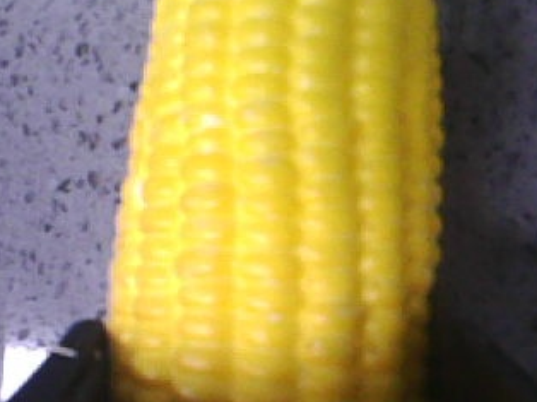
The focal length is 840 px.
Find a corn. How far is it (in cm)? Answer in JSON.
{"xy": [277, 236], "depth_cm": 9.9}
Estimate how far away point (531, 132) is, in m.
0.143
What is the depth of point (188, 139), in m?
0.105
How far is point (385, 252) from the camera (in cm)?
10.2
